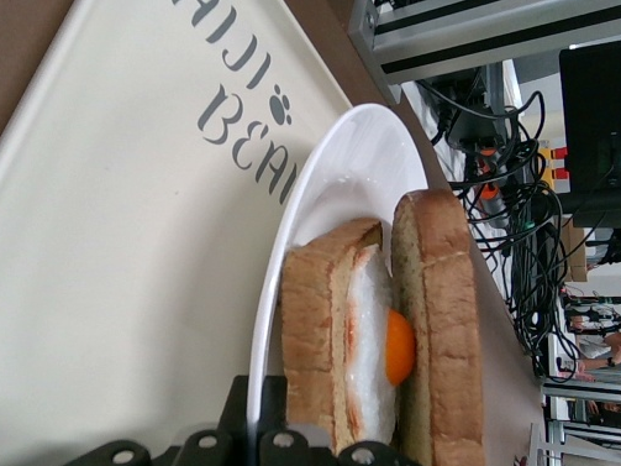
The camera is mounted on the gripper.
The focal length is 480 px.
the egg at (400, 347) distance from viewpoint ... 0.20 metres.
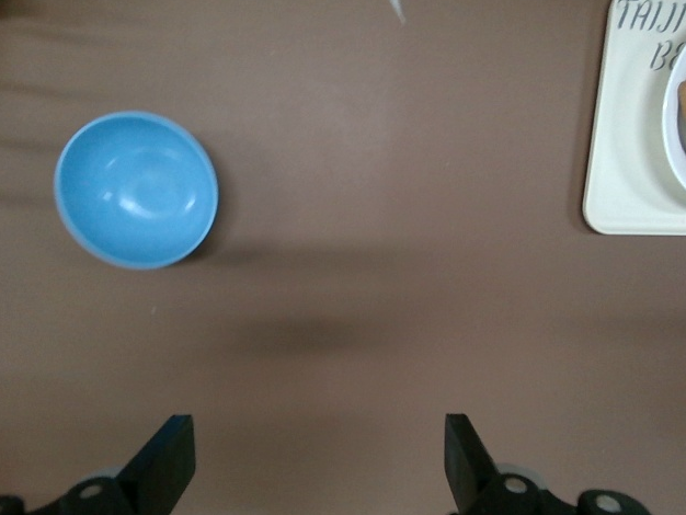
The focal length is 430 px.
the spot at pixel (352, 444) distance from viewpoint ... 0.50 metres.
